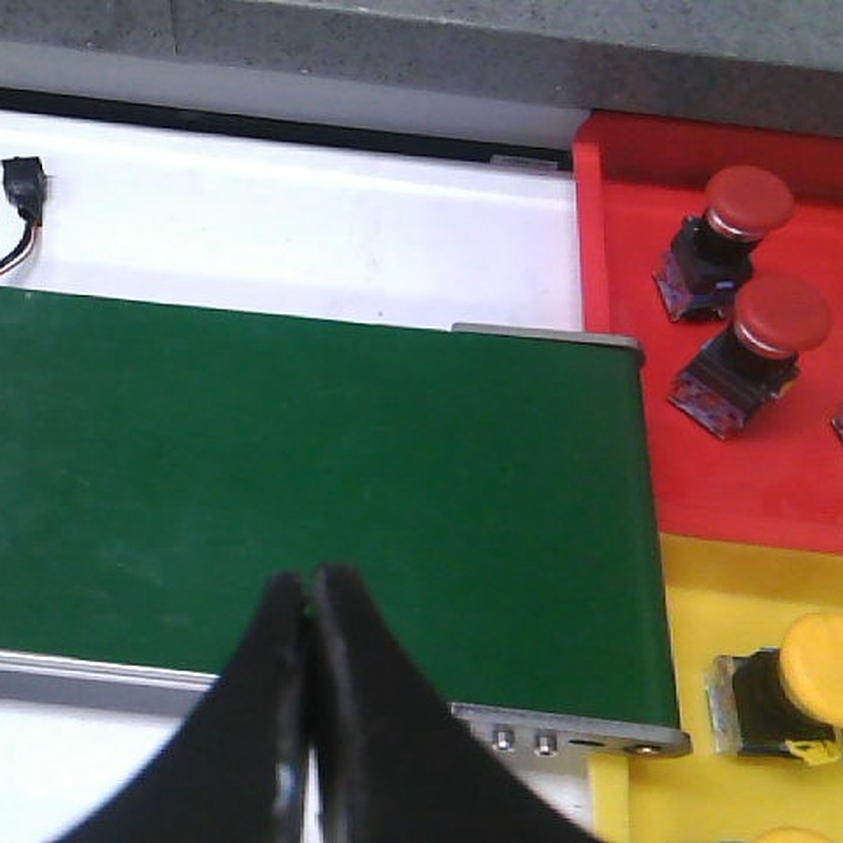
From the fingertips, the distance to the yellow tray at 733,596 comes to 12.3 inches.
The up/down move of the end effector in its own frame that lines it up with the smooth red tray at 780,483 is 4.1 inches down.
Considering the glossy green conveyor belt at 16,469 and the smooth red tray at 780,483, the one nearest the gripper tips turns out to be the glossy green conveyor belt.
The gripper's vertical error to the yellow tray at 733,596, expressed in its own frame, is 5.3 inches down.
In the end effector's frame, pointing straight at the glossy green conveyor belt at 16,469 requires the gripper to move down.
